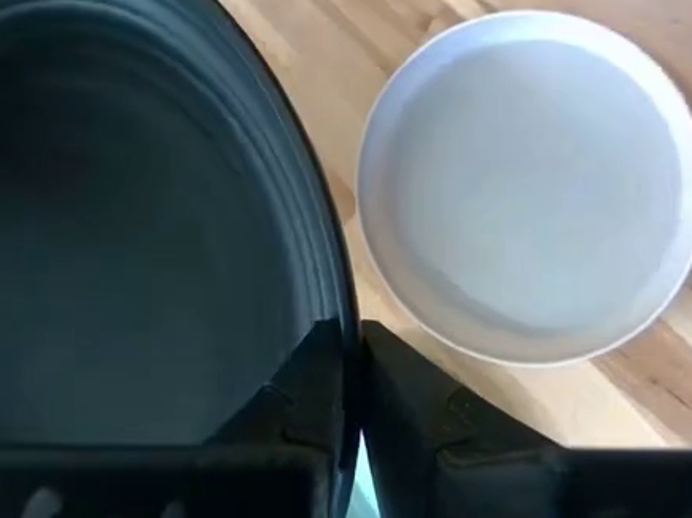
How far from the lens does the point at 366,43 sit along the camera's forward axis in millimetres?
336

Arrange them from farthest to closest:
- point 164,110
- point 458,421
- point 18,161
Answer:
point 18,161, point 164,110, point 458,421

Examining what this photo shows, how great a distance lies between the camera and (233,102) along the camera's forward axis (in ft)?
0.362

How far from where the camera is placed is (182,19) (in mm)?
106

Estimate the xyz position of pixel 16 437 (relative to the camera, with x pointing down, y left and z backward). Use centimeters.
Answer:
(5.9, 10.8, -16.1)

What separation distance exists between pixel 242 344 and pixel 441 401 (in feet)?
0.230

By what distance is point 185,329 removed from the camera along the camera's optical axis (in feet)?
0.458

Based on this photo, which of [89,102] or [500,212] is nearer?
[89,102]

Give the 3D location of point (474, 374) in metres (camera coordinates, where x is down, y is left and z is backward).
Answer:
(0.074, -0.082, -0.340)

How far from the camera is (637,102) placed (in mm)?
247

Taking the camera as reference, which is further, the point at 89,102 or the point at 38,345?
the point at 38,345

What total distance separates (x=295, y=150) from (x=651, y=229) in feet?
0.724

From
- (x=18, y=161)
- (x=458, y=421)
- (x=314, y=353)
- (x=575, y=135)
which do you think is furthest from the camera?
(x=575, y=135)

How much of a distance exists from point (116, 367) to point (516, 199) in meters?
0.228

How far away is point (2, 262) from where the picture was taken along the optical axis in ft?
0.527

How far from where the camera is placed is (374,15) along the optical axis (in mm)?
328

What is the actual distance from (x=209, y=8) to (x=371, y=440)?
0.086 meters

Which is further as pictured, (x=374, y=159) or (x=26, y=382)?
(x=374, y=159)

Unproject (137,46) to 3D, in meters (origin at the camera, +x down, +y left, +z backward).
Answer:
(-0.052, 0.051, -0.121)

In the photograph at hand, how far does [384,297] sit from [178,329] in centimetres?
24.7

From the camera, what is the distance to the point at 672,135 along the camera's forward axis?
9.50 inches

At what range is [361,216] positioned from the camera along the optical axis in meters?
0.357

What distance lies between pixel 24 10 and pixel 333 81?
0.251 m
